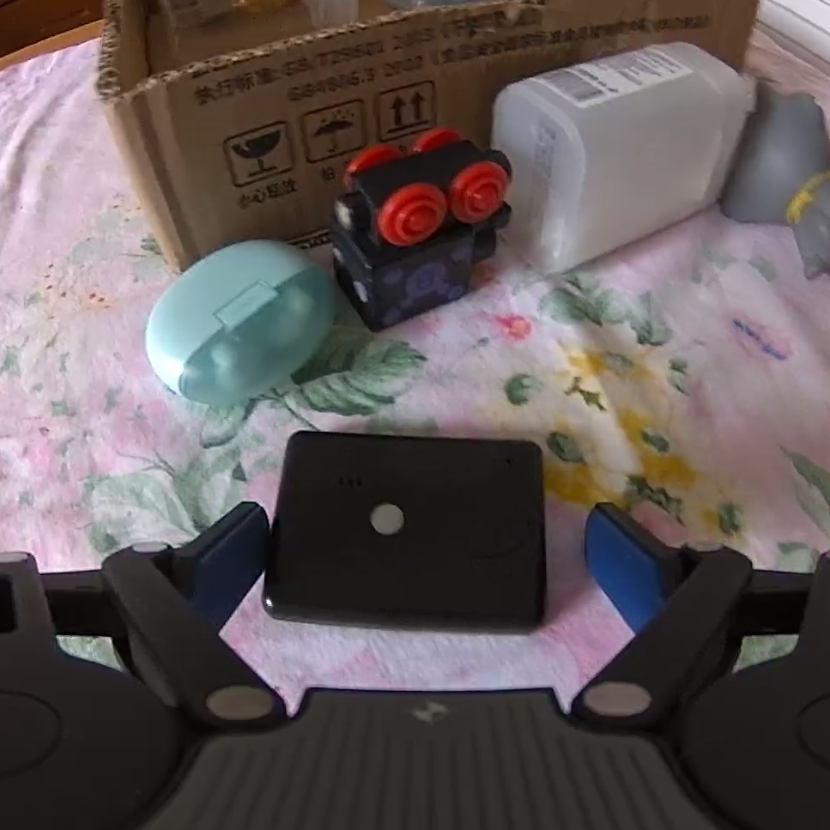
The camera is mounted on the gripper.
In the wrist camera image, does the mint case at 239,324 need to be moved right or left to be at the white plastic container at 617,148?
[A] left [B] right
B
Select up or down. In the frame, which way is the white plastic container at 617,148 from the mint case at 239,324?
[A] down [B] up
B
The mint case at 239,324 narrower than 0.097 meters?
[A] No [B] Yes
B
